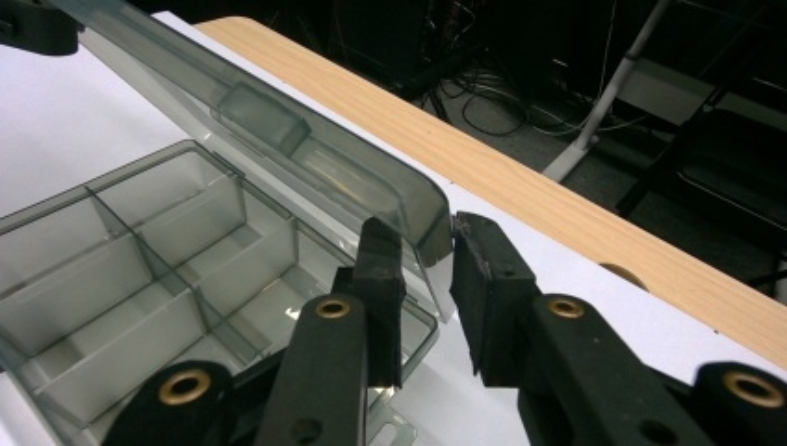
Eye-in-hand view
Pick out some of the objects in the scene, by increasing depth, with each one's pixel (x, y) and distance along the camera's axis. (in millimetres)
- clear plastic compartment box: [212, 244], 254 mm
- black chair: [728, 166], 829 mm

